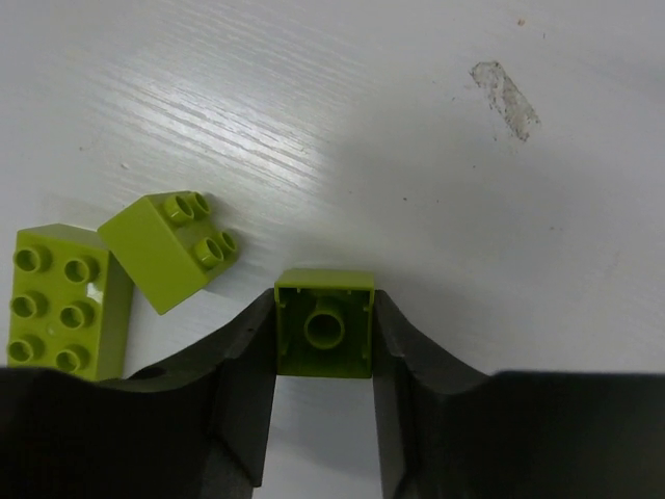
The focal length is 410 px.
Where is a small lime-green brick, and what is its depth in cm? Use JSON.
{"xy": [164, 239], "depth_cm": 11.8}
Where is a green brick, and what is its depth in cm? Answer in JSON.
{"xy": [70, 306], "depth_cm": 13.2}
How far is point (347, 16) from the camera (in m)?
0.135
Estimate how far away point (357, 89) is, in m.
0.139
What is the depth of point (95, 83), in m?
0.141
